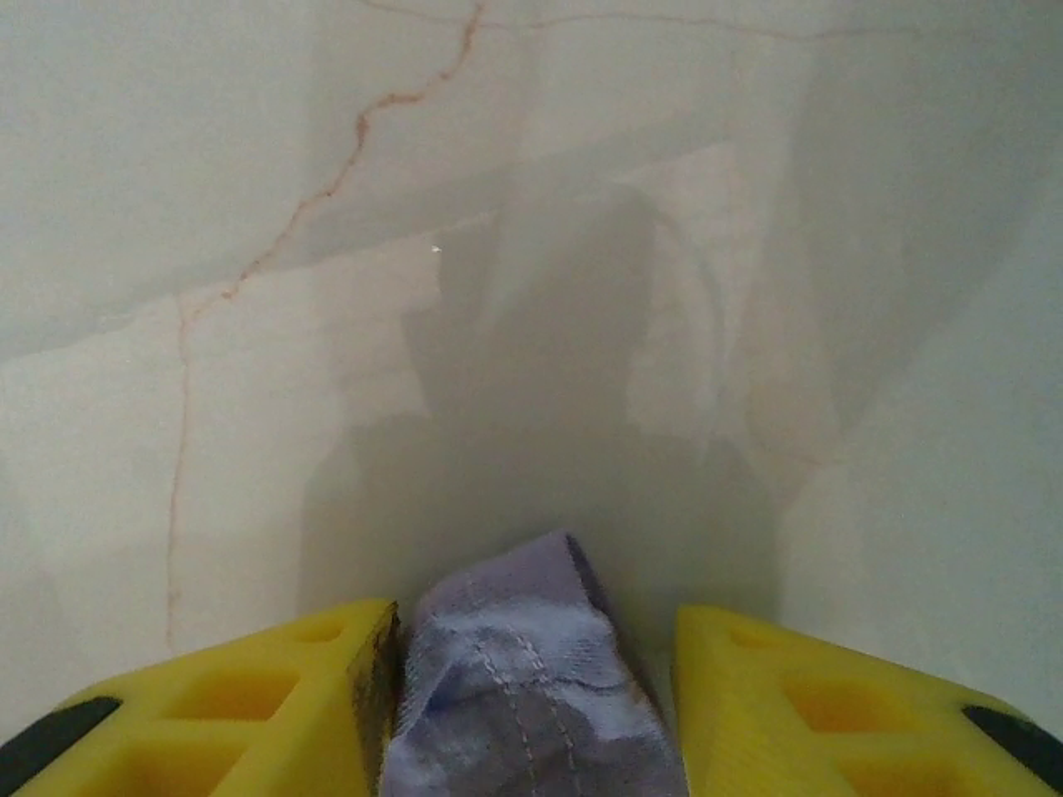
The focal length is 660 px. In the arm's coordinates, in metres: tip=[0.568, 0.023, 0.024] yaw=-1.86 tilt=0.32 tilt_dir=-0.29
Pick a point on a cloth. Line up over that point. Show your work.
Cloth: at (522, 696)
Where the gripper would land: (537, 631)
Offset right in the image: about -0.001 m
Offset up in the image: about -0.002 m
Image right, in the arm's axes = (cos(yaw), sin(yaw)) = (cos(-1.86), sin(-1.86)) = (-0.285, -0.958)
Image up, in the arm's axes = (-sin(yaw), cos(yaw)) = (0.958, -0.285)
Move = offset right * image right + offset up * image up = -0.001 * (-0.285, -0.958) + (-0.002) * (0.958, -0.285) = (-0.002, 0.002) m
New position = tip + move = (0.568, 0.023) + (-0.002, 0.002) = (0.566, 0.025) m
Length of the move = sqrt((-0.002)^2 + 0.002^2) = 0.003 m
Already lined up (within 0.02 m)? 0.003 < 0.02, so yes
